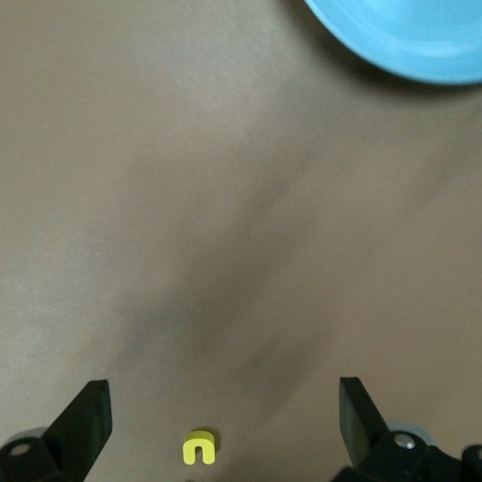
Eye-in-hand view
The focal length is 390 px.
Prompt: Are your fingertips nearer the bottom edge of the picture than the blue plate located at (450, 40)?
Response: Yes

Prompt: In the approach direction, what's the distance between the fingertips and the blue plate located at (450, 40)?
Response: Around 62 mm

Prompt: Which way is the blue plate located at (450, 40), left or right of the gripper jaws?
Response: Right

